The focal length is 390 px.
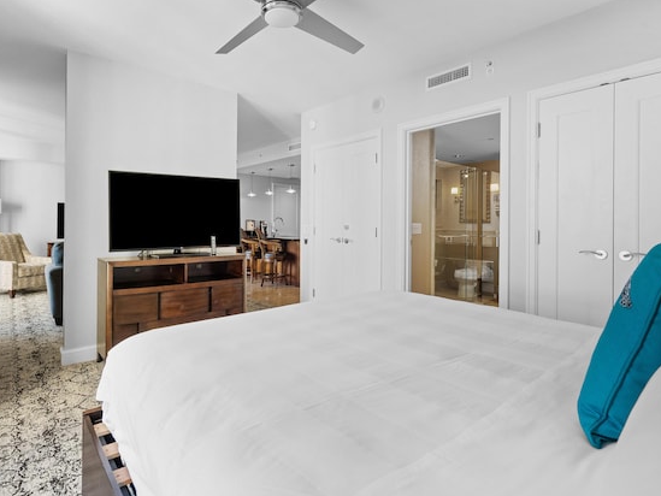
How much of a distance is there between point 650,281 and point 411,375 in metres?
0.61

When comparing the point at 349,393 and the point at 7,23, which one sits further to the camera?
the point at 7,23

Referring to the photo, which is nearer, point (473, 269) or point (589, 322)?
point (589, 322)

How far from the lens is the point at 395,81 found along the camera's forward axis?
400cm

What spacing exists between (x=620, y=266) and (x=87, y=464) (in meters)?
3.18

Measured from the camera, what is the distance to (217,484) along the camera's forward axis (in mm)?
689

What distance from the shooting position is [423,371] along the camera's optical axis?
1.18m

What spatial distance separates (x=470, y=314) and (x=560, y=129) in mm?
1836

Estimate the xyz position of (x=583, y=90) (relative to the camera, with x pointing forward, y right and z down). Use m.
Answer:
(2.81, 1.75, -1.09)

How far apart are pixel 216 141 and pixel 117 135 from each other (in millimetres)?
981

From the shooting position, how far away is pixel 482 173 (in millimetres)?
6931

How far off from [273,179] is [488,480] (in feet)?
36.2

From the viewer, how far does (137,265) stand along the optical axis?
10.8 ft

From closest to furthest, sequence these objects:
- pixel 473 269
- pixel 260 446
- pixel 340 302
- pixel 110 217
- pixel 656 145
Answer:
pixel 260 446, pixel 340 302, pixel 656 145, pixel 110 217, pixel 473 269

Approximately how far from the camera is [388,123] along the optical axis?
409 centimetres

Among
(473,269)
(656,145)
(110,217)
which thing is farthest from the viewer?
(473,269)

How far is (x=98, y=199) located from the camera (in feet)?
11.3

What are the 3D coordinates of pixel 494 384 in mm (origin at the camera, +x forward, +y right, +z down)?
(1099, 443, 372)

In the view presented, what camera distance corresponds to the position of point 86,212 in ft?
11.1

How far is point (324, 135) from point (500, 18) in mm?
2381

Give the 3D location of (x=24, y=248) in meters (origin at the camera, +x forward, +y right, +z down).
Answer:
(6.60, -5.34, 0.01)

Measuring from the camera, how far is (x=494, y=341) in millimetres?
1513

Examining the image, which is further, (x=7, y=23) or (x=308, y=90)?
(x=308, y=90)
